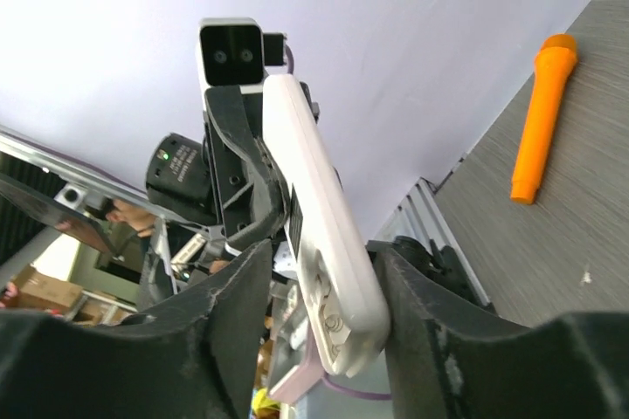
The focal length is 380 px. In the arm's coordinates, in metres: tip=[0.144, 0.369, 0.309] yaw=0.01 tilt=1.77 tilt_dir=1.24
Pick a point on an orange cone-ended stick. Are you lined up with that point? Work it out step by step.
Orange cone-ended stick: at (542, 113)
Going straight down, the gripper lands at: (322, 253)
Gap right in the picture ≈ 0.113 m
Gap up in the picture ≈ 0.346 m
Picture right, in the arm's axes = (cos(yaw), sin(yaw)) = (cos(0.01), sin(0.01)) = (1.000, 0.010)
Picture up, in the arm's axes = (-sin(yaw), cos(yaw)) = (-0.010, 1.000)
Move = gap right × picture right + gap up × picture up = 0.113 × (1.000, 0.010) + 0.346 × (-0.010, 1.000) = (0.110, 0.347) m
Goal = tip + move = (0.144, 0.369) + (0.110, 0.347) = (0.254, 0.716) m
Length of the move = √(0.110² + 0.347²) = 0.364 m
Lined up (within 0.02 m)? 0.364 ≥ 0.02, so no
